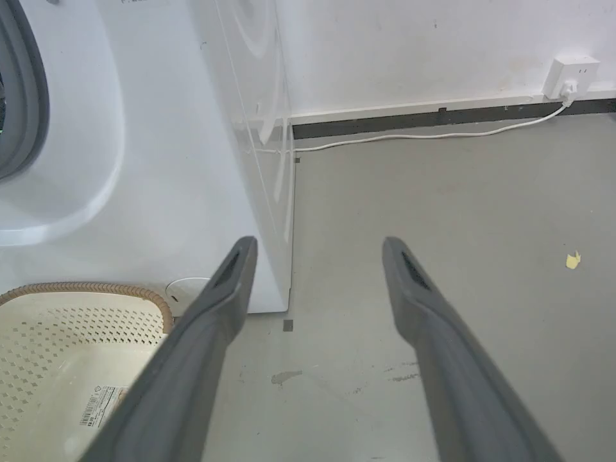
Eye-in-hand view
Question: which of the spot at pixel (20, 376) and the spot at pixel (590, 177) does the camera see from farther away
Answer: The spot at pixel (590, 177).

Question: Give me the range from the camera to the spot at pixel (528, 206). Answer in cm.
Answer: Approx. 67 cm.

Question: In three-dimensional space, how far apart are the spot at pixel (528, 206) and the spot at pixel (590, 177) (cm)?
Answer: Approx. 20 cm.

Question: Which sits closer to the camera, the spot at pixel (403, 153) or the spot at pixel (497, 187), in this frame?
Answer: The spot at pixel (497, 187).

